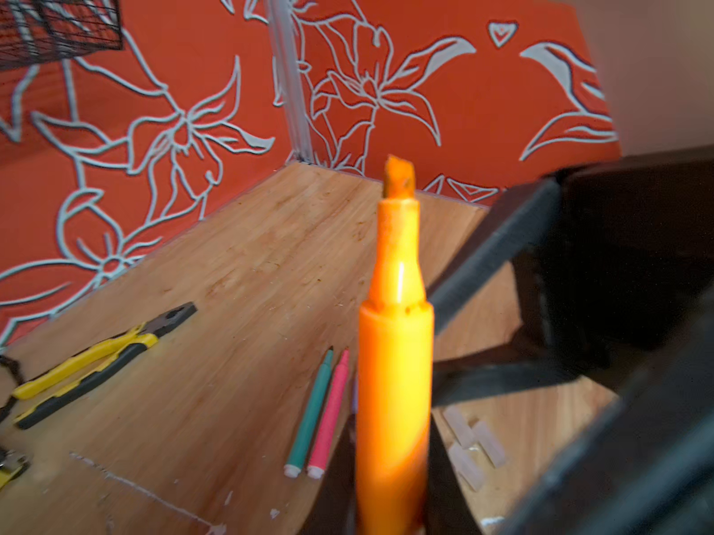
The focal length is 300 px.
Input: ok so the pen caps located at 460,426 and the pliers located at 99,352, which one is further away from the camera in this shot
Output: The pliers is the farther one.
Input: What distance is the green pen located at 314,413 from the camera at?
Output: 30.7 centimeters or so.
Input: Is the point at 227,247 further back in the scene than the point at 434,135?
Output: No
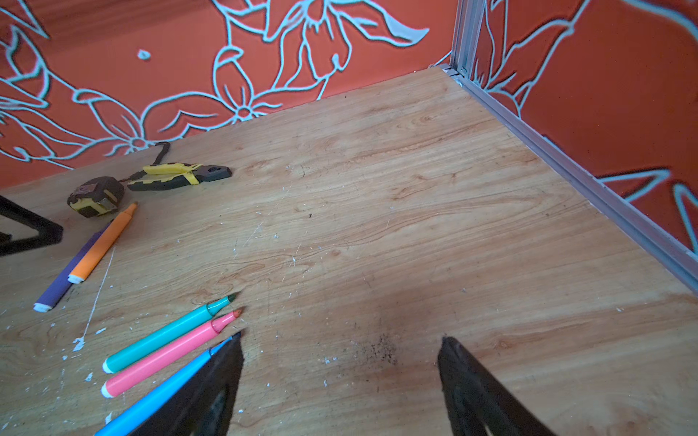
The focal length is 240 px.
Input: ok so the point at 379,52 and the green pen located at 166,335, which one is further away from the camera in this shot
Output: The point at 379,52 is the farther one.
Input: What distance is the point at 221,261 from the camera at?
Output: 28.6 centimeters or so.
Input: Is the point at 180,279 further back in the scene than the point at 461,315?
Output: Yes
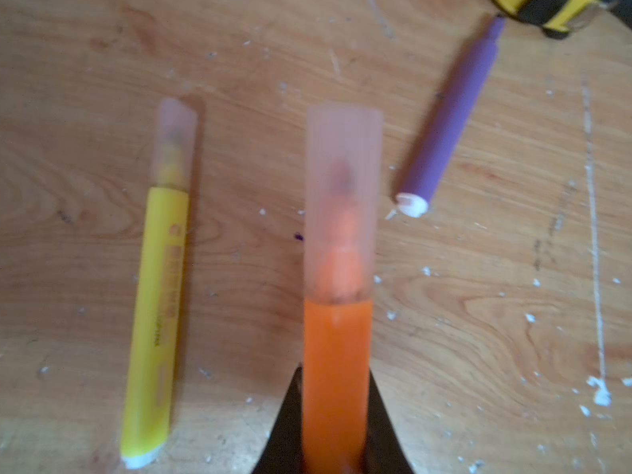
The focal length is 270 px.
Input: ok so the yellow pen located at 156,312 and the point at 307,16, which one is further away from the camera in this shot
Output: The point at 307,16 is the farther one.
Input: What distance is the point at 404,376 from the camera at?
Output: 13.2 centimeters or so.
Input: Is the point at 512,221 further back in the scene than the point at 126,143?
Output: Yes
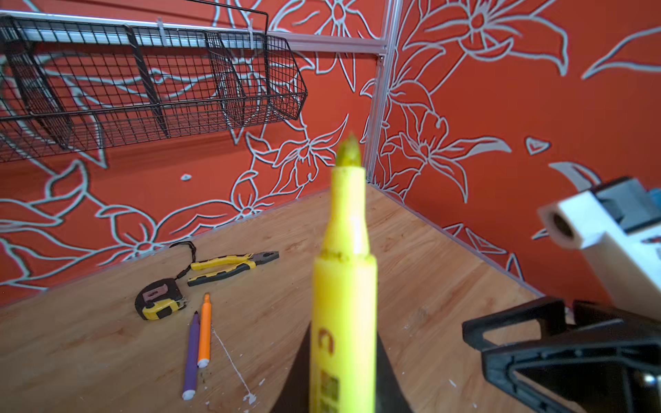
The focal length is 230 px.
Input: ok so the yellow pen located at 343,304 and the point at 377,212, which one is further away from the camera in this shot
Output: The point at 377,212 is the farther one.
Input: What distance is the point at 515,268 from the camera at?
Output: 59.3 centimeters or so.
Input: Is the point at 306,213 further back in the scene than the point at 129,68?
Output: Yes
